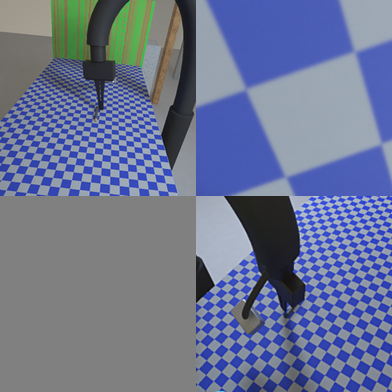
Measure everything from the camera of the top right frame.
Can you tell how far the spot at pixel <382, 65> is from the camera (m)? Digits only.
0.082
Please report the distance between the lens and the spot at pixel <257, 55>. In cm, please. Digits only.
7.9
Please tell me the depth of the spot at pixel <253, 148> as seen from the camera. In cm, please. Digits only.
8.8
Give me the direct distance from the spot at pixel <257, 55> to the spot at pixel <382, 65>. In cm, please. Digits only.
2.5
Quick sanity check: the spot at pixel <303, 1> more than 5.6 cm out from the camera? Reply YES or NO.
YES
